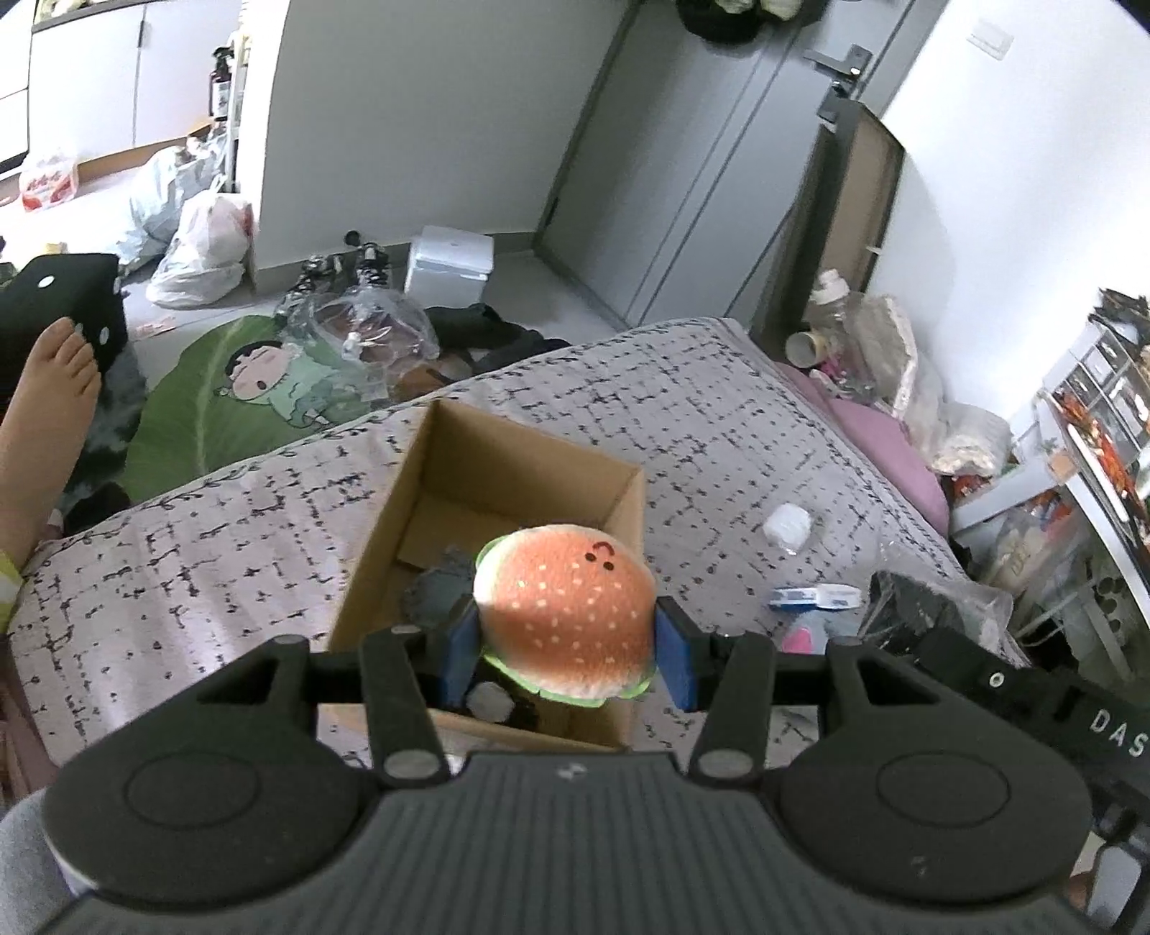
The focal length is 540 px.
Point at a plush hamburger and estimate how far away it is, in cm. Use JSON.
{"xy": [565, 598], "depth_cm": 12.8}
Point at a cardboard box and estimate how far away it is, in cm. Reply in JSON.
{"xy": [476, 475], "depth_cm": 37.7}
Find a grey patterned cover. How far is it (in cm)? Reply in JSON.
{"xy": [129, 608], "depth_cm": 25.0}
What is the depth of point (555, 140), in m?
1.342
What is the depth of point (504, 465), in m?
0.369
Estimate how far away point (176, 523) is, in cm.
29.9
